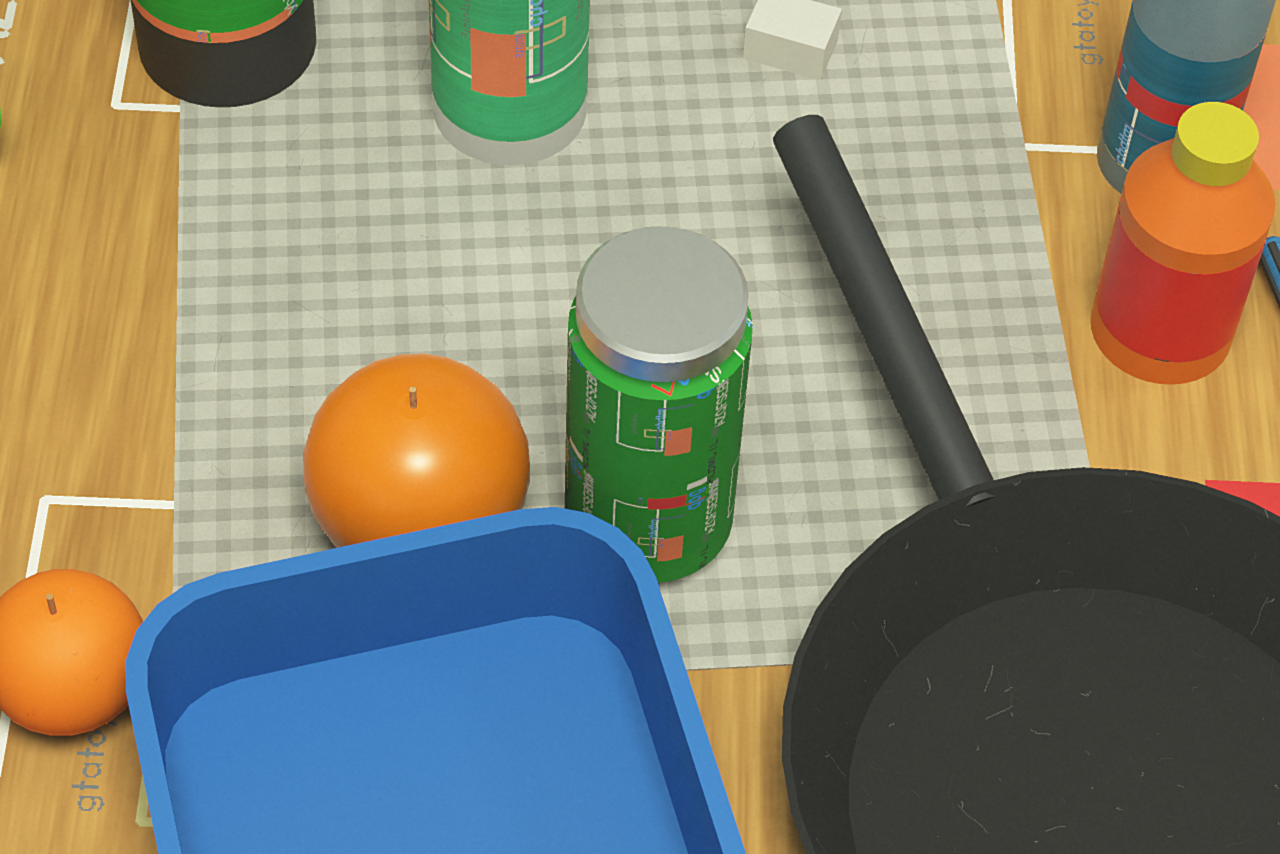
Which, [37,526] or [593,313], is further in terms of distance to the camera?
[37,526]

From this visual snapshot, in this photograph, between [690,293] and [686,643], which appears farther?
[686,643]

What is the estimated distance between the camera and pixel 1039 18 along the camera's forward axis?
50.40 inches

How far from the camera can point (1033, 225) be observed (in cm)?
121.1

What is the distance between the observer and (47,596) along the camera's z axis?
3.343ft

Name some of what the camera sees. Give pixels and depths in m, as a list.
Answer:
- block (793, 35): 1.242 m

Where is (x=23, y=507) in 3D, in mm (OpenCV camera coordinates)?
(-235, 31, 1117)

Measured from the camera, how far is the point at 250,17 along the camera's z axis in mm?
1195

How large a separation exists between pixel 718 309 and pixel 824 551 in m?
0.151

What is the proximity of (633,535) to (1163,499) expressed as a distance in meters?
0.197

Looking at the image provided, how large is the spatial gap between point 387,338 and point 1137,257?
0.970ft

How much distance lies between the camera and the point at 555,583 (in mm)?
1073

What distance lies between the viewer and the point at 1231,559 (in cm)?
108.8

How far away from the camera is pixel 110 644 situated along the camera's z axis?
1.029 m

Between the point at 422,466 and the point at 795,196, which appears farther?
the point at 795,196

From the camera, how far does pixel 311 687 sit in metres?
1.071

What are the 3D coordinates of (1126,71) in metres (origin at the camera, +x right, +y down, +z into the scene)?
(0.196, -0.143, 1.179)

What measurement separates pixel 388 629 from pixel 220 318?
6.72 inches
